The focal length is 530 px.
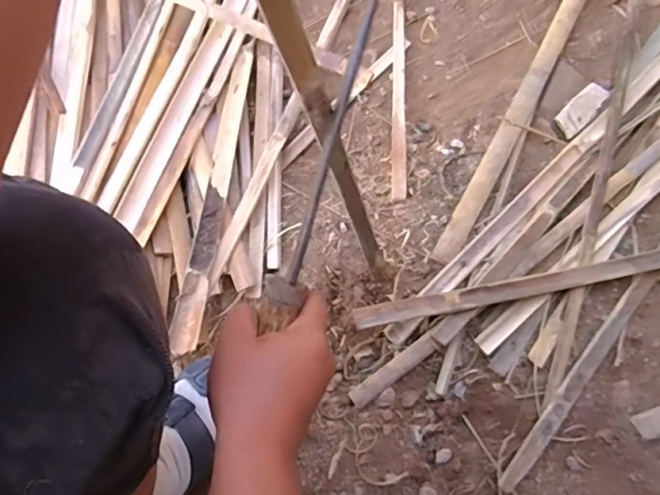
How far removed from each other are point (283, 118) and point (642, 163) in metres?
0.54

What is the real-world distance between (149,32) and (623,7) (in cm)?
77.5

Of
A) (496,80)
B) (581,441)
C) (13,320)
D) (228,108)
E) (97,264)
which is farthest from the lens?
(496,80)

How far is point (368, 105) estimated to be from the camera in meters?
0.81

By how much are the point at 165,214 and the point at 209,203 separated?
61 mm

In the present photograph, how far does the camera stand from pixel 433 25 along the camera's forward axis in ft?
2.82

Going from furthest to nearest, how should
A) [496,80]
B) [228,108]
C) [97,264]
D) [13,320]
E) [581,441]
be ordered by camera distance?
1. [496,80]
2. [228,108]
3. [581,441]
4. [97,264]
5. [13,320]

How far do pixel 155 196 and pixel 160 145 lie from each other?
0.244 feet

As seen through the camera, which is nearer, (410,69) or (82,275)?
(82,275)

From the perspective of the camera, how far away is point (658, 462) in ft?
2.21

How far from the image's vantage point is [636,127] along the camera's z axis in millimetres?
825

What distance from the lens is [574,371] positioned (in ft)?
2.23

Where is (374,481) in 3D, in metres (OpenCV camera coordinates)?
(0.052, 0.276, 0.626)

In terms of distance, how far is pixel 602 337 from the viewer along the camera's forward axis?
0.70m

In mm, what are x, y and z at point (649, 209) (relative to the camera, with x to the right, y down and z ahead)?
(482, -57, 804)

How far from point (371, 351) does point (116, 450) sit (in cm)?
41.1

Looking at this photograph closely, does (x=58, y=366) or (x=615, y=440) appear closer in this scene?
(x=58, y=366)

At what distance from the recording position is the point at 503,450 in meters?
0.66

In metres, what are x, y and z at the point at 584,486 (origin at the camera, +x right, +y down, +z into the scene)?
(0.311, 0.292, 0.651)

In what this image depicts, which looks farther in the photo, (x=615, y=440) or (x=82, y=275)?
(x=615, y=440)

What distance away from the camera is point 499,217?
745mm

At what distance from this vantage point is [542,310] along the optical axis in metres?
0.71

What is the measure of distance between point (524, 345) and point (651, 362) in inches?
7.42
